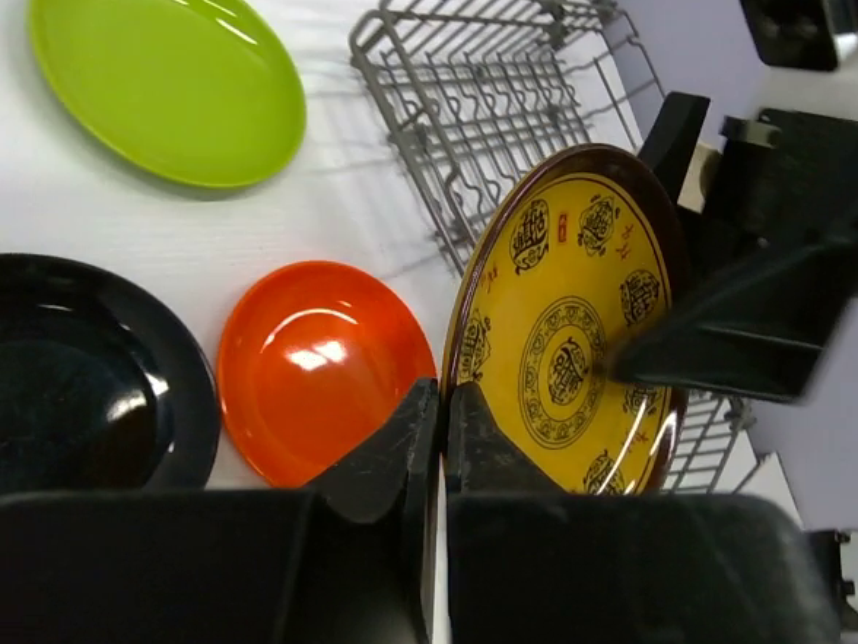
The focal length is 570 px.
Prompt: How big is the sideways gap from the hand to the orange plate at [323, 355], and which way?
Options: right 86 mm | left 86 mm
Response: left 86 mm

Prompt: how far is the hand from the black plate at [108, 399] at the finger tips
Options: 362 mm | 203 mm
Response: 203 mm

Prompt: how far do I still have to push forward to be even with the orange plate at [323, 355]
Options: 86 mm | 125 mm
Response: 125 mm

